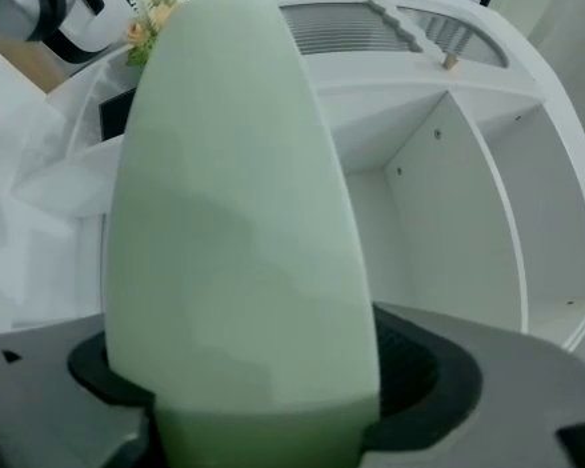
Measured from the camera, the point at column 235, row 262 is 6 cm away.
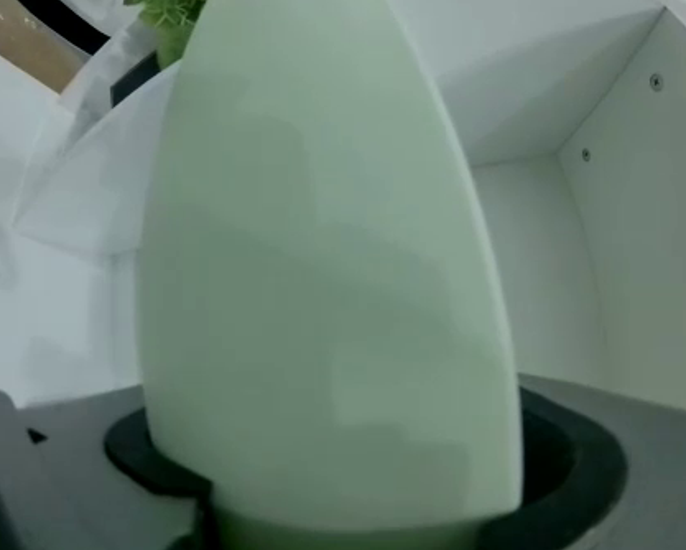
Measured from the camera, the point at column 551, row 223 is 26 cm away.
